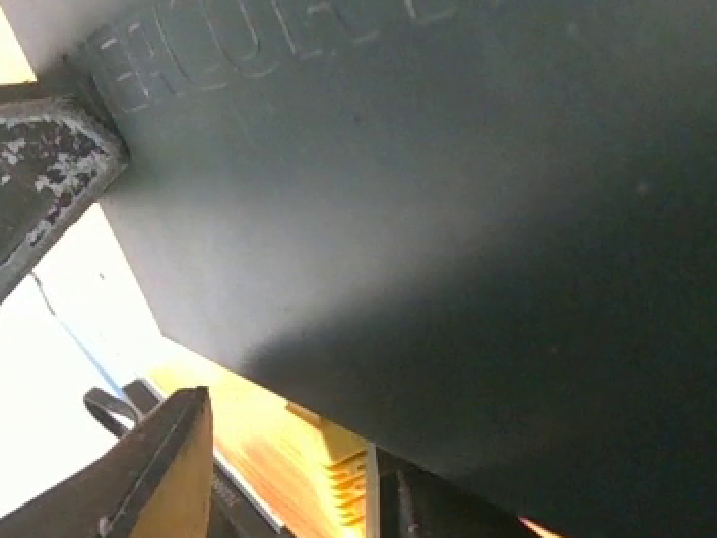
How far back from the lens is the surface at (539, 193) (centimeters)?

approx. 6cm

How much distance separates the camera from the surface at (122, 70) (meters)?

approx. 0.11m

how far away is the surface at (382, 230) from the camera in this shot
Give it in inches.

approx. 3in

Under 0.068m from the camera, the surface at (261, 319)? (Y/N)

N

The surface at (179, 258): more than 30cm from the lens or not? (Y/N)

N

